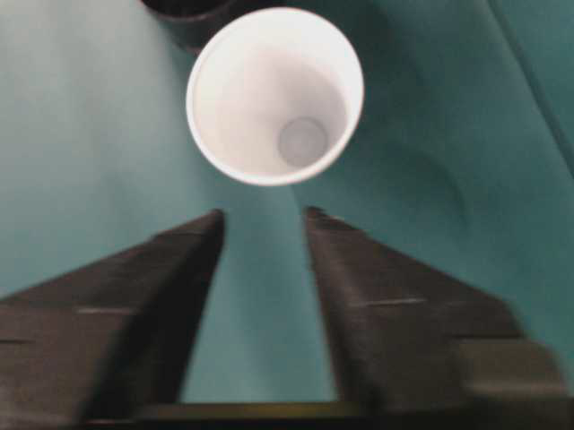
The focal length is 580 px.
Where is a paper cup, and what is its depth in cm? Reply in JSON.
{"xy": [273, 95], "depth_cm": 31.3}
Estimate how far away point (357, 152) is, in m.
0.321
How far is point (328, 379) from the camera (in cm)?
30.8
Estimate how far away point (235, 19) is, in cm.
29.8
